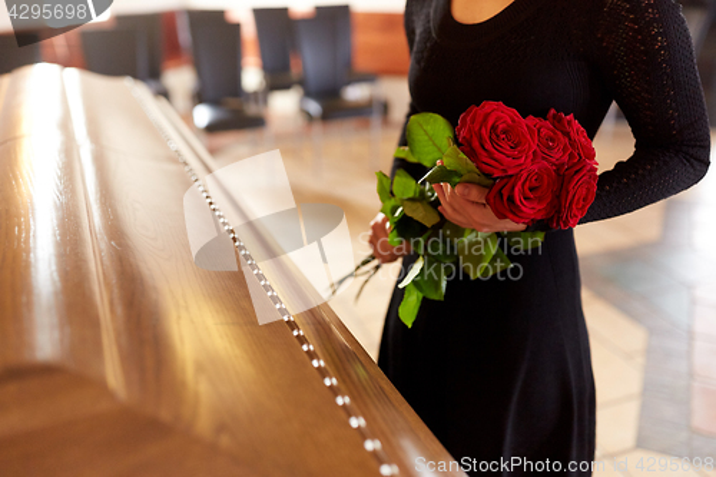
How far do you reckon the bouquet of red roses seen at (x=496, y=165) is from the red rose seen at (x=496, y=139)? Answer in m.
0.03 m
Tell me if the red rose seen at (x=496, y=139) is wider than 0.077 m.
yes
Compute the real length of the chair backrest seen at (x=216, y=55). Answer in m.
0.44 m
